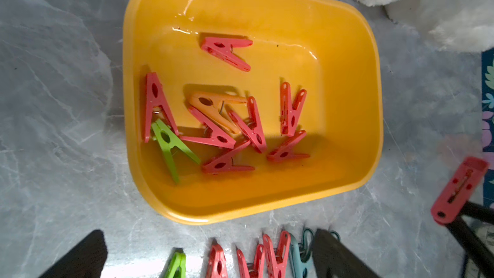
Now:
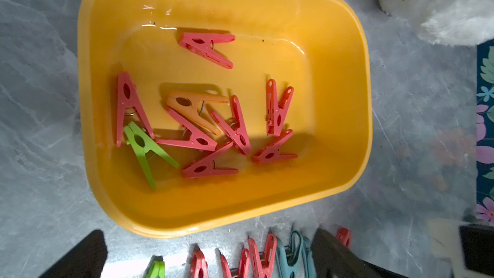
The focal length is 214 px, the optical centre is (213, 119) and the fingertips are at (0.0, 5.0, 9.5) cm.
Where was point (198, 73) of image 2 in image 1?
[218, 75]
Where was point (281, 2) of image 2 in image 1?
[296, 9]
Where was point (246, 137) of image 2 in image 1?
[262, 136]
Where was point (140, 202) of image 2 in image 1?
[168, 192]
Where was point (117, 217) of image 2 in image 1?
[154, 202]
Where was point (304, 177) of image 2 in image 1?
[316, 176]
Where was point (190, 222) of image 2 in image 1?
[213, 212]
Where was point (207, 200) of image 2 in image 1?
[229, 193]
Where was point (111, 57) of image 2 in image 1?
[141, 58]
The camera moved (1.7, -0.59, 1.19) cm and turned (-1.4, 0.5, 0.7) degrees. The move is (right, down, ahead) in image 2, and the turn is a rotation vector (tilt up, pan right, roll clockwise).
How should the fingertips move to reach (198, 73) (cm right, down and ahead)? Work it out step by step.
Match in image 1: (218, 75)
Lens distortion: small
Without the rotation = (218, 75) rotated by (1.4, -0.5, -0.7) degrees = (216, 69)
Shift in x = 216 - 198 = 18 px
Pixels from centre = 216 - 213 = 3 px
Depth = (focal length · move right - pixels from centre · move ahead) / shift = (214 · 1.7 - 3 · 1.19) / 18 = (363.8 - 3.57) / 18 = 360.23 / 18 = 20.0 cm
Right of the camera ≈ -1.4 cm
Down from the camera ≈ -4.0 cm
From the fingertips = (right, down, depth) - fingertips = (-1.4, -4.0, 20.0) - (0.0, 5.0, 9.5) = (-1.4, -9.0, 10.5) cm
Between the fingers? no
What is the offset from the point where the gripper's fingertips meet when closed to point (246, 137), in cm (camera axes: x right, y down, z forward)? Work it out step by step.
Match in image 1: (262, 136)
Lens distortion: small
Without the rotation = (262, 136) rotated by (1.4, -0.5, -0.7) degrees = (260, 130)
Shift in x = 260 - 246 = 14 px
Pixels from centre = 260 - 213 = 47 px
Depth = (focal length · move right - pixels from centre · move ahead) / shift = (214 · 1.7 - 47 · 1.19) / 14 = (363.8 - 55.93) / 14 = 307.87 / 14 = 22.0 cm
Right of the camera = (x - centre x) · depth / focal length = (246 - 213) · 22.0 / 214 = 3.4 cm
Down from the camera = (y - centre y) · depth / focal length = (137 - 119) · 22.0 / 214 = 1.9 cm
From the fingertips = (right, down, depth) - fingertips = (3.4, 1.9, 22.0) - (0.0, 5.0, 9.5) = (3.4, -3.1, 12.5) cm
Between the fingers? no
